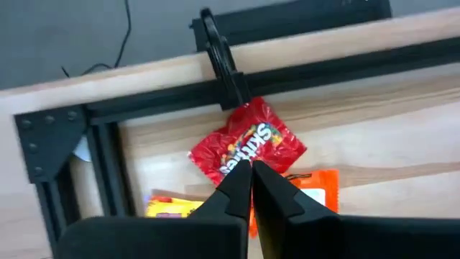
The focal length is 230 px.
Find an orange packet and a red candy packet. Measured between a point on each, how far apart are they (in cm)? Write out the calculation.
Orange packet: at (317, 183), depth ~ 19.5 cm
Red candy packet: at (254, 137), depth ~ 20.1 cm
Difference in the image plane ~ 6.4 cm
Depth difference = 20.1 - 19.5 = 0.6 cm
Total distance = sqrt(difference in the image plane**2 + depth difference**2) = sqrt(6.4**2 + 0.6**2) = 6.4 cm
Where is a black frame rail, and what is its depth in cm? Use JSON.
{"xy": [52, 129], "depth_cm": 19.2}
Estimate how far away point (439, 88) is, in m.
0.199
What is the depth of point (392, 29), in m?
0.186
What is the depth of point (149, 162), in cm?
21.4
